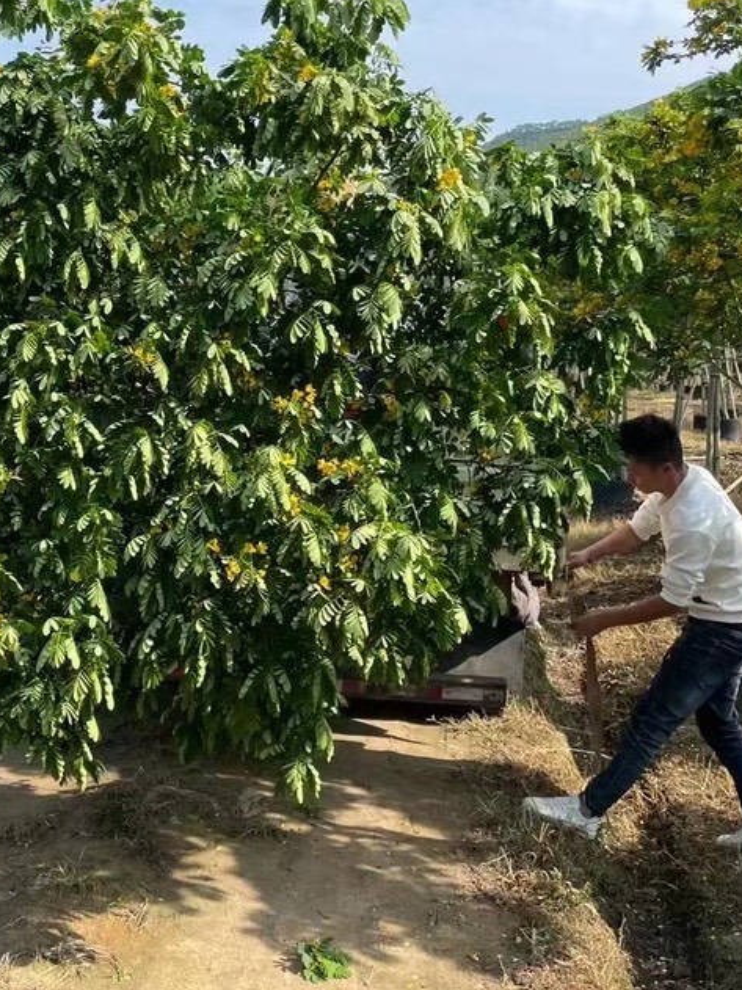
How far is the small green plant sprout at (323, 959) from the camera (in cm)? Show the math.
Endpoints: (294, 960), (351, 960)
True size ≈ 21.2 cm
Apparent size = 351 − 294 = 57 px
Focal length ≈ 1130 px
Depth = focal length × true size / apparent size = 1130 × 21.2 / 57 = 420.3 cm
